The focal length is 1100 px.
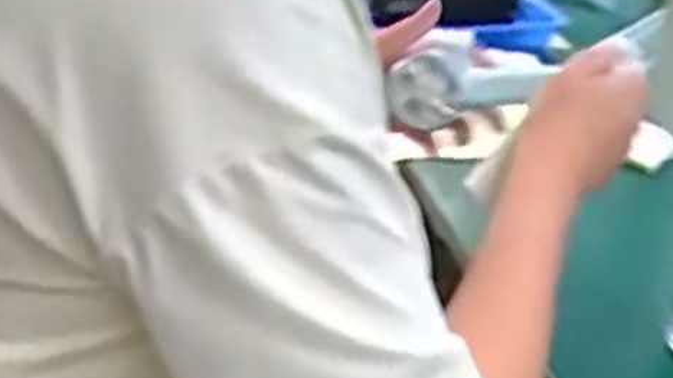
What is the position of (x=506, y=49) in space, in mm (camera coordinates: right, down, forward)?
(199, -162, 1287)

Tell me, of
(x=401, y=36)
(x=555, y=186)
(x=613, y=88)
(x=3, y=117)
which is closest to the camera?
(x=3, y=117)

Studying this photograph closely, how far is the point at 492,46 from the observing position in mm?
1256

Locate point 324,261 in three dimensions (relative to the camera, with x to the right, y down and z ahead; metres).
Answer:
(-0.005, 0.032, 0.490)

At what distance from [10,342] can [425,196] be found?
18.76 inches

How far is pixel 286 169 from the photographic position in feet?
1.599

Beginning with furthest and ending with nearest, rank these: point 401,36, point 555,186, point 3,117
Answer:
point 401,36, point 555,186, point 3,117

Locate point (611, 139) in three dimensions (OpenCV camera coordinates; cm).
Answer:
(18.0, -3.3, 71.7)

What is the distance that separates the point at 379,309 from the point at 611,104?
311 millimetres

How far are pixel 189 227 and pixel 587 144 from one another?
0.333 metres

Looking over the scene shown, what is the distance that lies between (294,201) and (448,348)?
103 mm

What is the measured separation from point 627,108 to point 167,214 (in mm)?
401

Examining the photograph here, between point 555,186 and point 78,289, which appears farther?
point 555,186

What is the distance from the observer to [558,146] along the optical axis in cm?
68.0

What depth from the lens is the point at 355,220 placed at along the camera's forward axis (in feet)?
1.609

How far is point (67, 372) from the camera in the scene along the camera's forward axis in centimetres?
52.0

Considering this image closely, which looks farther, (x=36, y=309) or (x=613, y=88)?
(x=613, y=88)

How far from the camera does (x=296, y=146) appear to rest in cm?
46.4

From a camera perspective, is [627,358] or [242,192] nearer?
[242,192]

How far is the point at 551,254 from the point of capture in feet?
2.213

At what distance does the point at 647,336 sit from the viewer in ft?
2.583

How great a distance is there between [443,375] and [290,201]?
0.112m

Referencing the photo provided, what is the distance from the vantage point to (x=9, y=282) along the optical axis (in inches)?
19.69
